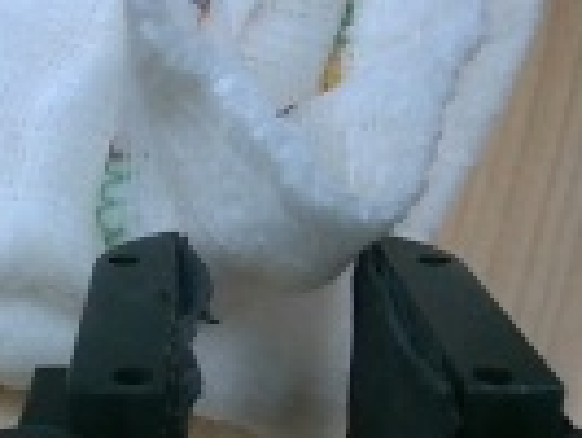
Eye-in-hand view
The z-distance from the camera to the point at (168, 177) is 11 centimeters.
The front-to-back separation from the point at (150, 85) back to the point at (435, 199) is 4 centimeters.
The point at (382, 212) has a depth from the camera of 10 centimeters.
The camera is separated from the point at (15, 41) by 13 centimeters.
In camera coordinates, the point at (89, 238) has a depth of 12 centimeters.
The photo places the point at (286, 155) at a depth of 10 centimeters.
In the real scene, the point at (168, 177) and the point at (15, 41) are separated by 4 centimeters, point to point.
